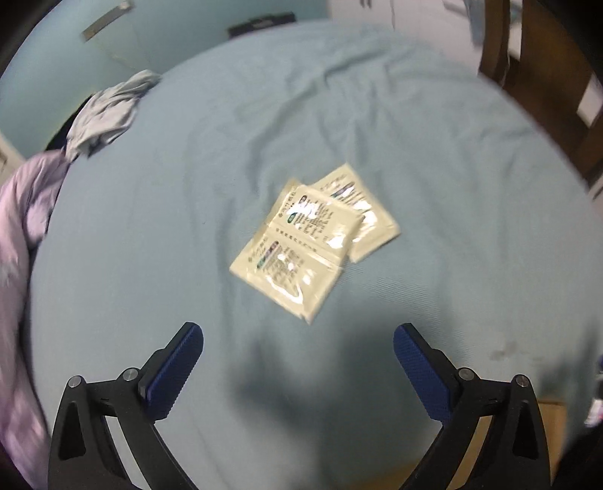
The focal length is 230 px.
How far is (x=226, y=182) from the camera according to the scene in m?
0.222

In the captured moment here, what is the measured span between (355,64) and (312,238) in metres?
0.350

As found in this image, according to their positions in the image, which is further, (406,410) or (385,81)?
(385,81)

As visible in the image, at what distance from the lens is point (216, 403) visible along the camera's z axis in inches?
5.89

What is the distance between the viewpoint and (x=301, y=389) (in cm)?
14.9

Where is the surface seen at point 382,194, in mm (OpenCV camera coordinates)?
(76, -57, 196)

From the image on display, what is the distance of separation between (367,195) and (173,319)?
198 mm

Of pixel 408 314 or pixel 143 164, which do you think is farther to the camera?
pixel 143 164

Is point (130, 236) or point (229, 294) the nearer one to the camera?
point (229, 294)

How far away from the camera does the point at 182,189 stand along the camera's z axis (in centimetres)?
22.9

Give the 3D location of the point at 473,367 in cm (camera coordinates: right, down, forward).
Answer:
(14.3, 9.0, 13.5)

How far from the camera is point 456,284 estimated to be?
16.0cm

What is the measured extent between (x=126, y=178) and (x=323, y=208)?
0.972 ft

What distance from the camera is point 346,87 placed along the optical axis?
26.1 cm

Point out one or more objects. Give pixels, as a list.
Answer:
- grey garment (106, 113)
- wooden chair (543, 75)
- lilac duvet (19, 234)

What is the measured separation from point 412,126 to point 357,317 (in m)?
0.230

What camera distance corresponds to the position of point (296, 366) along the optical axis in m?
0.156

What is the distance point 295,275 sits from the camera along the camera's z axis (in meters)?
0.178
